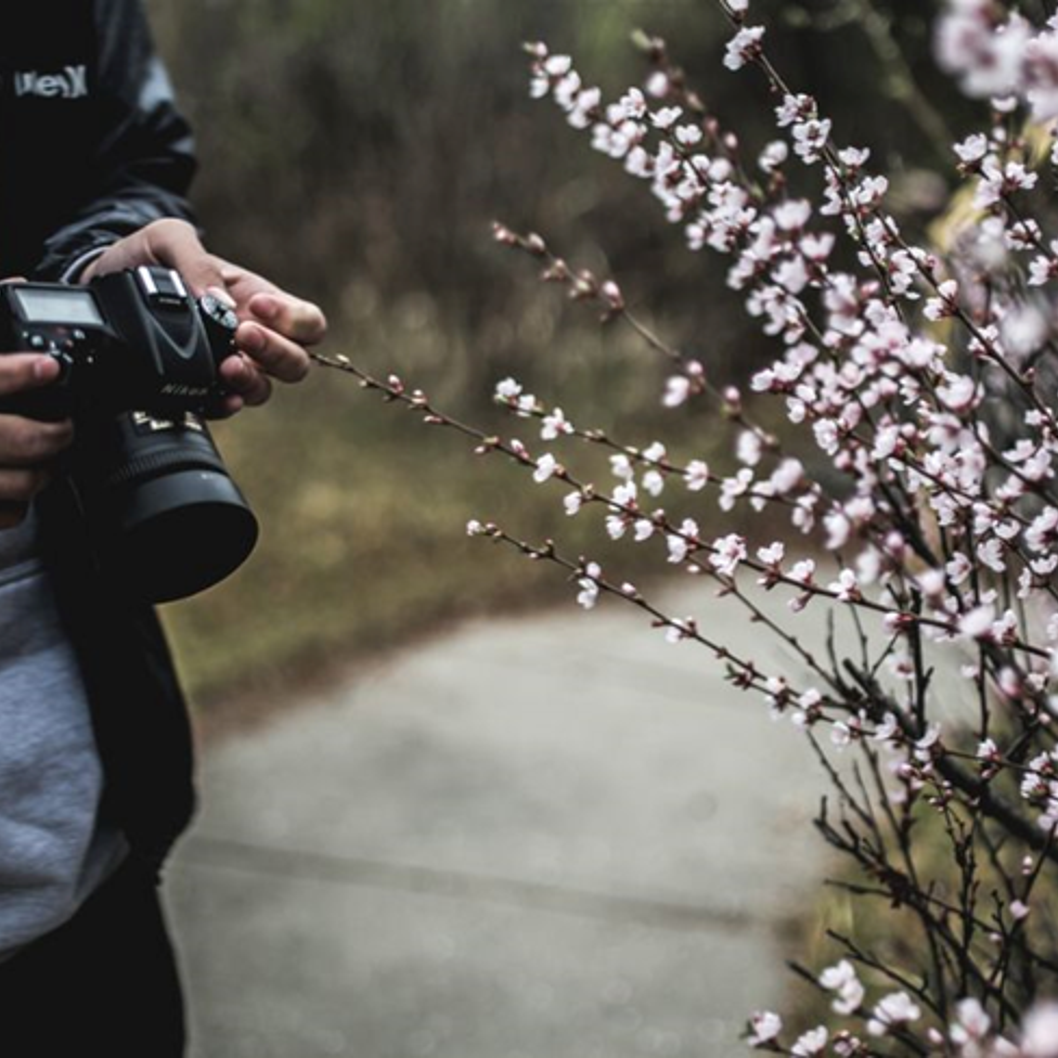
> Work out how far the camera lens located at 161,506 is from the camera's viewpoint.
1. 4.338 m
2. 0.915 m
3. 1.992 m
2.
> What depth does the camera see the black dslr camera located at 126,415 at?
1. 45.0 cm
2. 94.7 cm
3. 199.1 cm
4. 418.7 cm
2.
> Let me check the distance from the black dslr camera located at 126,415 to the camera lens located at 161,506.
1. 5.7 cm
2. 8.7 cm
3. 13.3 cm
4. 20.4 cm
1.
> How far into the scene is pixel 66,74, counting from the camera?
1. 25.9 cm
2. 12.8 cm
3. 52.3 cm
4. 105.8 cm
4.
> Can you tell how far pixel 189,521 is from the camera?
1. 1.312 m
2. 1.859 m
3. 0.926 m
3.
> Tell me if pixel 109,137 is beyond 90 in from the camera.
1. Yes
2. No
2.
